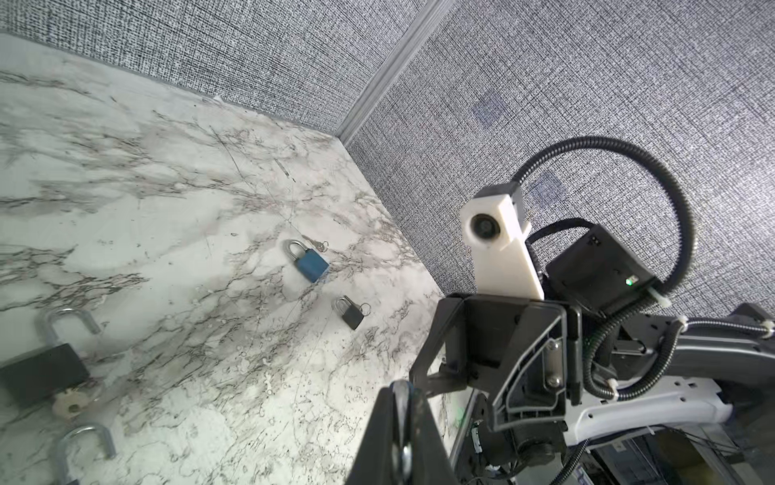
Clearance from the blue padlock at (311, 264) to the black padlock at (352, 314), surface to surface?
About 4.6 centimeters.
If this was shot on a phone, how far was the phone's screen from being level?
About 62 degrees.
